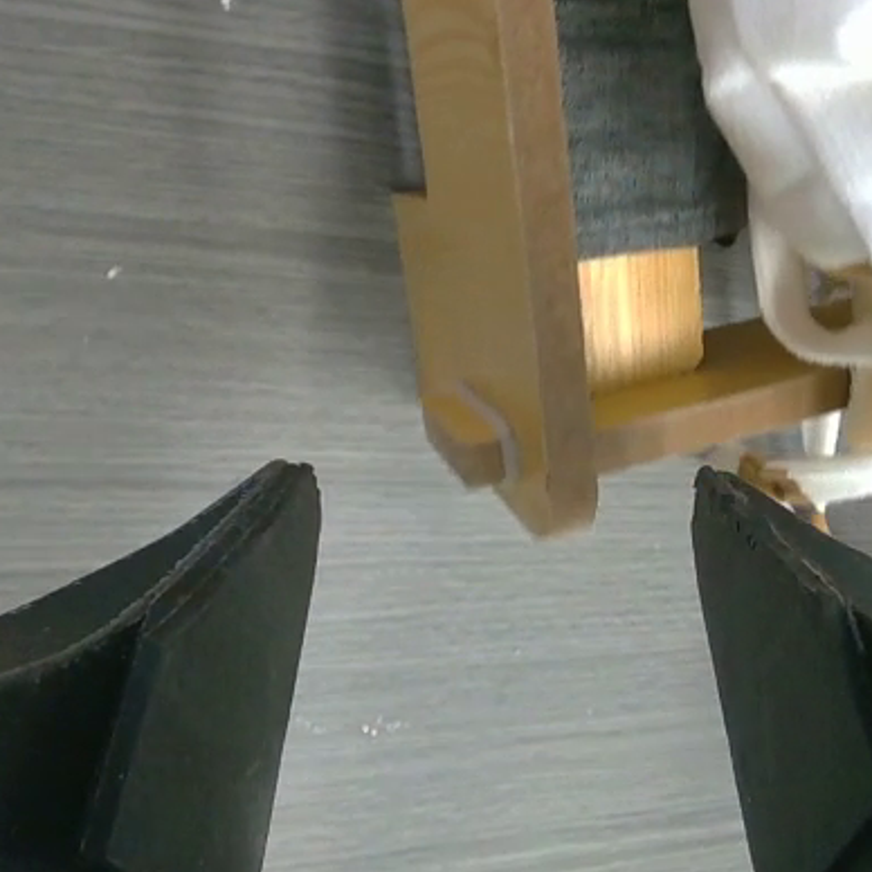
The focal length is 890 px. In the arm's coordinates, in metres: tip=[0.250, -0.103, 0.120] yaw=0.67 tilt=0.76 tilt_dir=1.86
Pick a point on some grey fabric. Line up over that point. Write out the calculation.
Grey fabric: pixel (655, 174)
Spot straight below the gripper: (474, 455)
Offset right in the image ≈ 0.040 m
Offset up in the image ≈ 0.052 m
Image right, in the arm's axes = (cos(yaw), sin(yaw)) = (cos(0.67), sin(0.67)) = (0.784, 0.621)
Image up, in the arm's axes = (-sin(yaw), cos(yaw)) = (-0.621, 0.784)
Move = offset right * image right + offset up * image up = 0.040 * (0.784, 0.621) + 0.052 * (-0.621, 0.784) = (-0.001, 0.066) m
Target = tip + move = (0.250, -0.103) + (-0.001, 0.066) = (0.249, -0.037) m
Length of the move = sqrt((-0.001)^2 + 0.066^2) = 0.066 m
Lined up already (within 0.02 m)? 0.066 >= 0.02, so no
